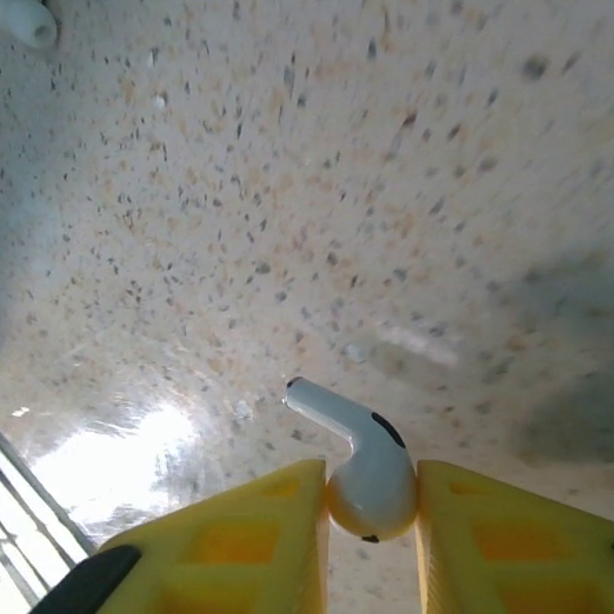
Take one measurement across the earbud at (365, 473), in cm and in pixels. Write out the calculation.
True size ~ 2.6 cm
Endpoints: (332, 390), (390, 536)
Size in the image = sqrt((390 - 332)**2 + (536 - 390)**2) = 157 px
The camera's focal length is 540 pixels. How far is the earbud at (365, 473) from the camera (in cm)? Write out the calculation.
Depth = focal length * true size / size in the image = 540 * 2.6 / 157 = 8.9 cm
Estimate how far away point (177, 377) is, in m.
0.150
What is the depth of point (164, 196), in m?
0.141
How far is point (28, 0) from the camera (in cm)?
15.3
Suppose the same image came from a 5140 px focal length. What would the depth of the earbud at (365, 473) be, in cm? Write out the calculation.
Depth = focal length * true size / size in the image = 5140 * 2.6 / 157 = 85.1 cm
